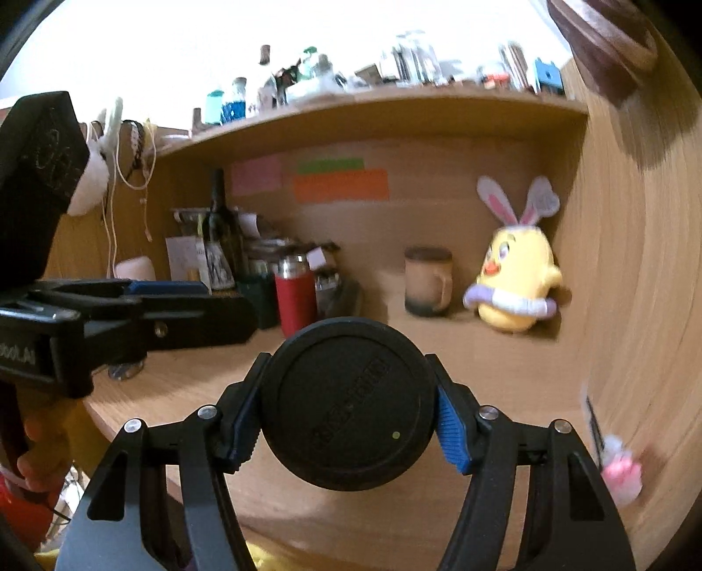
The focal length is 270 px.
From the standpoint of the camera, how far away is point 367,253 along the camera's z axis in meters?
0.569

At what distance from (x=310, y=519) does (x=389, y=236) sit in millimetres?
499

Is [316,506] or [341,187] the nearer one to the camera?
[316,506]

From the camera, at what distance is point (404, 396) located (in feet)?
0.296

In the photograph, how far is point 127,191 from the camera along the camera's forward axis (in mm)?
376

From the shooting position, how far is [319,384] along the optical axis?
0.092 metres

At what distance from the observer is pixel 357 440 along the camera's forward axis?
0.086 m

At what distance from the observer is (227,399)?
8.4 cm

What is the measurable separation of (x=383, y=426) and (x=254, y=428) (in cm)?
4.6

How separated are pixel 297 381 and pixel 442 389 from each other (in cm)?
5.3

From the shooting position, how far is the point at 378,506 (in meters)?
0.159

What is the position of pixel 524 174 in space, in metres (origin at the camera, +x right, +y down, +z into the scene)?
(0.350, -0.233, 0.412)

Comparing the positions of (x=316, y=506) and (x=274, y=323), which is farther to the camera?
(x=274, y=323)

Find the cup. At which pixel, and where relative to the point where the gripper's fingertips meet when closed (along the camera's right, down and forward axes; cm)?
[349, 406], offset (0.0, 0.4, -4.0)

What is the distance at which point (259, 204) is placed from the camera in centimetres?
60.3

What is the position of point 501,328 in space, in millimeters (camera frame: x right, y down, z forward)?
(257, 60, 394)

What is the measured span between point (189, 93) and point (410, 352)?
917 millimetres

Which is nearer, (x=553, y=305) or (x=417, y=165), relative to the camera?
(x=553, y=305)
